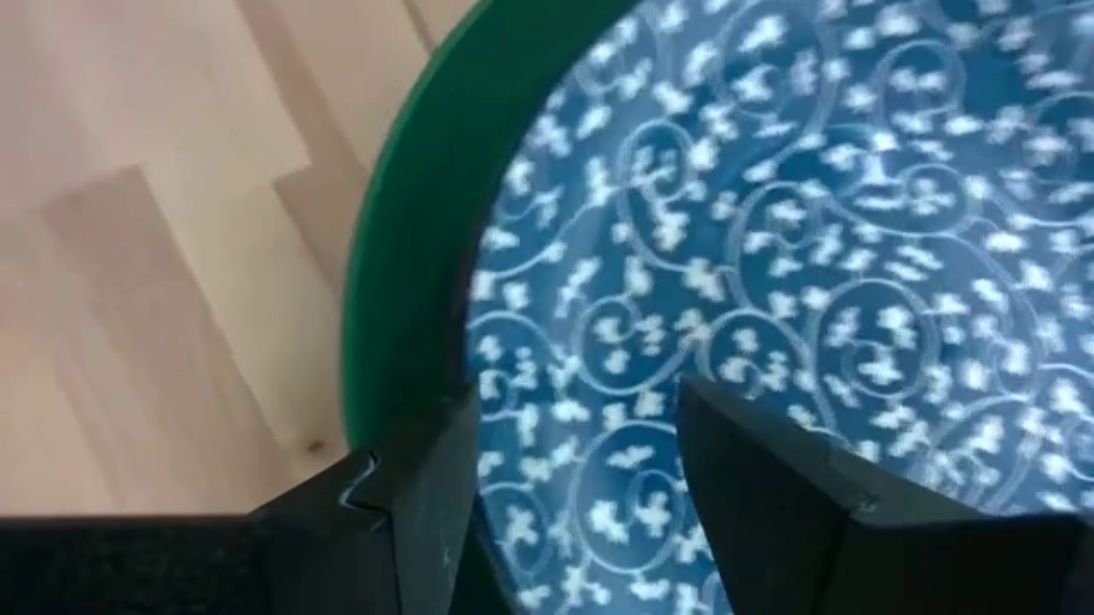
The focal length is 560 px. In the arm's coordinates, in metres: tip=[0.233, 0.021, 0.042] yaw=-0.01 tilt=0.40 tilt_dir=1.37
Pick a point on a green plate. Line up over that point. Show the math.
Green plate: pixel (402, 224)
Where the gripper would land: (583, 386)
Offset right in the picture ≈ -0.040 m
Offset up in the picture ≈ 0.036 m
Picture right, in the arm's axes = (cos(yaw), sin(yaw)) = (cos(-0.01), sin(-0.01)) = (1.000, -0.010)
Picture up, in the arm's axes = (-sin(yaw), cos(yaw)) = (0.010, 1.000)
Move = offset right × picture right + offset up × picture up = -0.040 × (1.000, -0.010) + 0.036 × (0.010, 1.000) = (-0.040, 0.036) m
Target = tip + move = (0.233, 0.021) + (-0.040, 0.036) = (0.193, 0.057) m
Distance to move = √((-0.040)² + 0.036²) = 0.054 m
Already lined up (within 0.02 m)? 0.054 ≥ 0.02, so no
